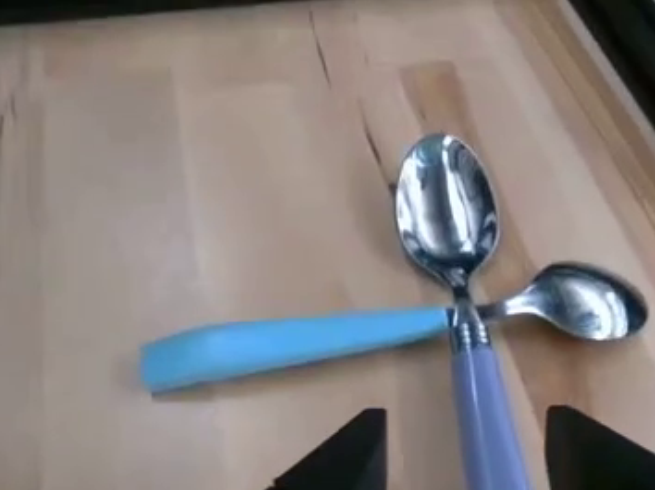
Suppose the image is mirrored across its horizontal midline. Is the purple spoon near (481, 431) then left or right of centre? Right.
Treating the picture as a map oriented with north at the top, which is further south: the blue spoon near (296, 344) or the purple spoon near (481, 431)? The purple spoon.
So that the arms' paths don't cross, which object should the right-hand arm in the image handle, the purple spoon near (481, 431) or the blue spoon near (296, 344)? The purple spoon.
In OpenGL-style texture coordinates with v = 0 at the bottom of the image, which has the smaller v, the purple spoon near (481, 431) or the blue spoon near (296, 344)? The purple spoon.
